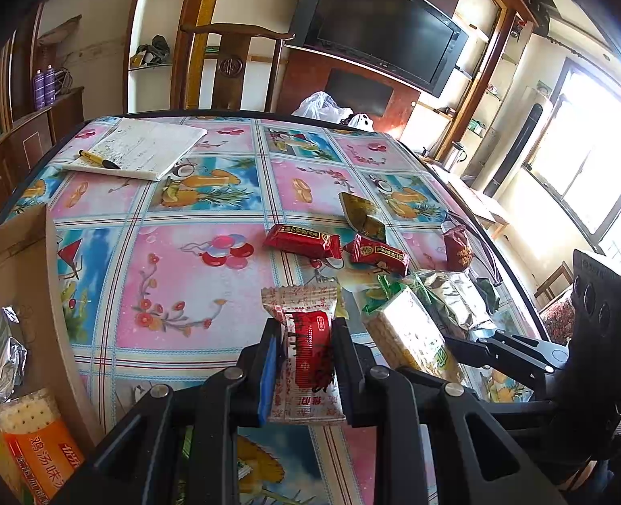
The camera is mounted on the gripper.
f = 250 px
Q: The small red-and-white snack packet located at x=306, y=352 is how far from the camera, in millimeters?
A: 102 millimeters
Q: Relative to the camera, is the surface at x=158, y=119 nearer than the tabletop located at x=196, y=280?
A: Nope
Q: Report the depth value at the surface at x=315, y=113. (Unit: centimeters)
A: 119.8 centimeters
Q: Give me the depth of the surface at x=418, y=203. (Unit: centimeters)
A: 37.0 centimeters
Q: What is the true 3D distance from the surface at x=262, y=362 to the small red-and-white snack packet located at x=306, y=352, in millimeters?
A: 25 millimeters
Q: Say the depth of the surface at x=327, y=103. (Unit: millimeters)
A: 1320 millimeters
